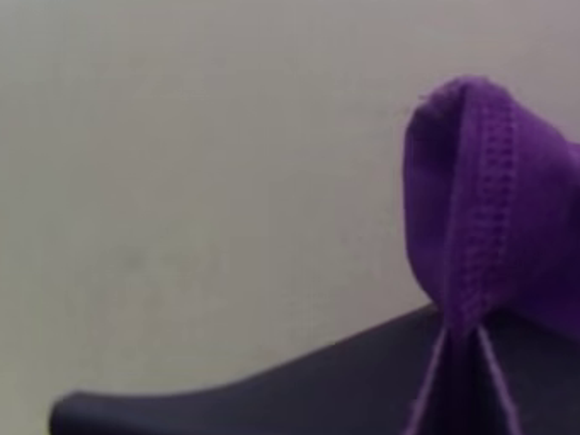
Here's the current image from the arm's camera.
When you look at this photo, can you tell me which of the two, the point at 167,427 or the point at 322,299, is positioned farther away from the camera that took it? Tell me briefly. Probably the point at 322,299.
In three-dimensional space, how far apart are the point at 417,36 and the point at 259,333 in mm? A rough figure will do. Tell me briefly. Roughly 159 millimeters.
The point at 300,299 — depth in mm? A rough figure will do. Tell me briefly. 248 millimeters or so.
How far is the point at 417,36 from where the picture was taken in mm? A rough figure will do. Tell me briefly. Estimated at 273 millimeters.
